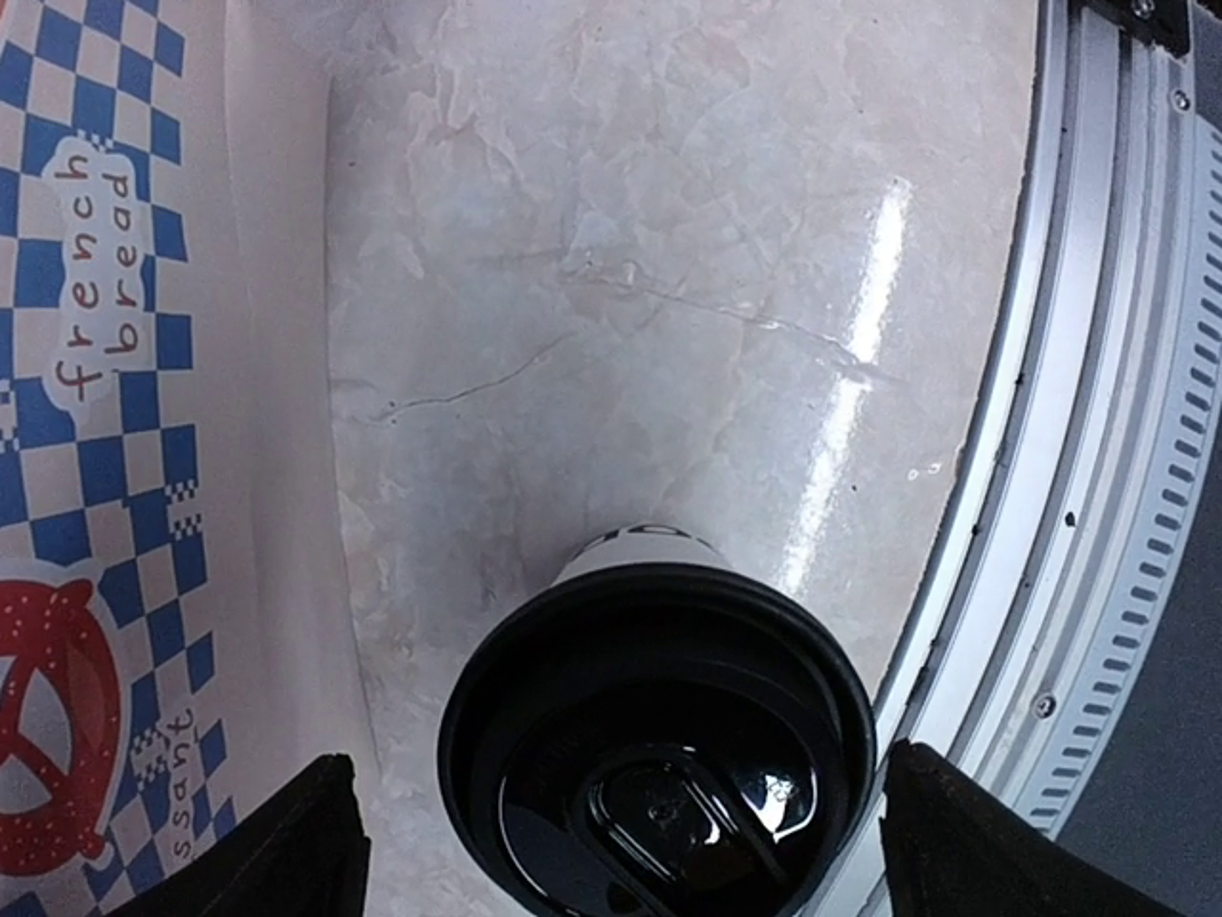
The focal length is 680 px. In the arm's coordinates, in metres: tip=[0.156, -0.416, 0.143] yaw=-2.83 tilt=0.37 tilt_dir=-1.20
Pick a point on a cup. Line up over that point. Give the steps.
Cup: at (659, 746)
Going straight down, the gripper lands at: (622, 752)
Offset right in the picture ≈ 0.006 m
Offset up in the picture ≈ 0.001 m
Picture right, in the arm's axes = (cos(yaw), sin(yaw)) = (cos(-2.83), sin(-2.83)) = (-0.952, -0.307)
Picture up, in the arm's axes = (-sin(yaw), cos(yaw)) = (0.307, -0.952)
Move = offset right · picture right + offset up · picture up = 0.006 · (-0.952, -0.307) + 0.001 · (0.307, -0.952) = (-0.005, -0.003) m
Target = tip + move = (0.156, -0.416) + (-0.005, -0.003) = (0.151, -0.419) m
Length of the move = √((-0.005)² + (-0.003)²) = 0.006 m
Lined up before the move (within 0.02 m)? 0.006 < 0.02, so yes
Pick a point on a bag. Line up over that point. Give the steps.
Bag: at (96, 478)
Going straight down, the gripper lands at: (622, 752)
Offset right in the picture ≈ -0.094 m
Offset up in the picture ≈ 0.049 m
Picture right, in the arm's axes = (cos(yaw), sin(yaw)) = (cos(-2.83), sin(-2.83)) = (-0.952, -0.307)
Picture up, in the arm's axes = (-sin(yaw), cos(yaw)) = (0.307, -0.952)
Move = offset right · picture right + offset up · picture up = -0.094 · (-0.952, -0.307) + 0.049 · (0.307, -0.952) = (0.105, -0.018) m
Target = tip + move = (0.156, -0.416) + (0.105, -0.018) = (0.261, -0.434) m
Length of the move = √(0.105² + (-0.018)²) = 0.107 m
Lined up before the move (within 0.02 m)? 0.107 ≥ 0.02, so no
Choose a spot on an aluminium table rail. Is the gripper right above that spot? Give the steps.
Aluminium table rail: at (1070, 478)
Going straight down, the gripper lands at: (622, 752)
Offset right in the picture ≈ 0.174 m
Offset up in the picture ≈ 0.028 m
Picture right, in the arm's axes = (cos(yaw), sin(yaw)) = (cos(-2.83), sin(-2.83)) = (-0.952, -0.307)
Picture up, in the arm's axes = (-sin(yaw), cos(yaw)) = (0.307, -0.952)
Move = offset right · picture right + offset up · picture up = 0.174 · (-0.952, -0.307) + 0.028 · (0.307, -0.952) = (-0.157, -0.080) m
Target = tip + move = (0.156, -0.416) + (-0.157, -0.080) = (-0.001, -0.496) m
Length of the move = √((-0.157)² + (-0.080)²) = 0.176 m
Lined up (within 0.02 m)? 0.176 ≥ 0.02, so no
